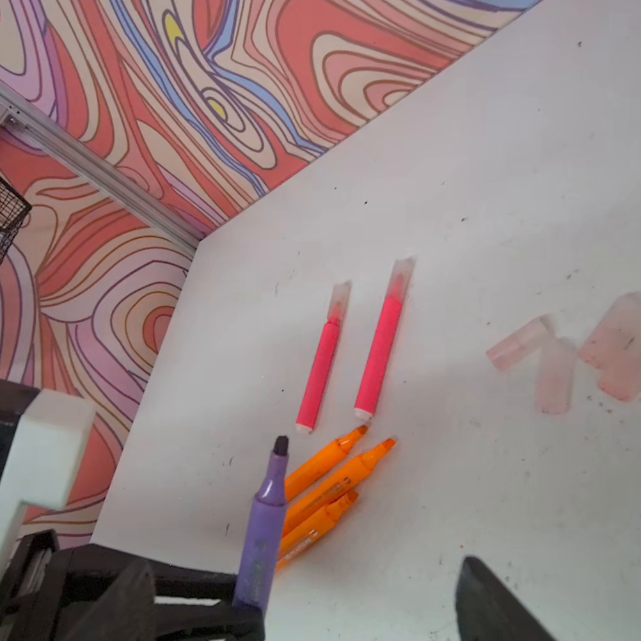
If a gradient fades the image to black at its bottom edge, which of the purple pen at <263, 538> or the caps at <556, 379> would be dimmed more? the purple pen
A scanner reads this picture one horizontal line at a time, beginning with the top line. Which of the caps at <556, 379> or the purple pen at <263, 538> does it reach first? the caps
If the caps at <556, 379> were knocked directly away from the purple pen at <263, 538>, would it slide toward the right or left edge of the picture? right
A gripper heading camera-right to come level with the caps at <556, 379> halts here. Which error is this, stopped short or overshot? stopped short
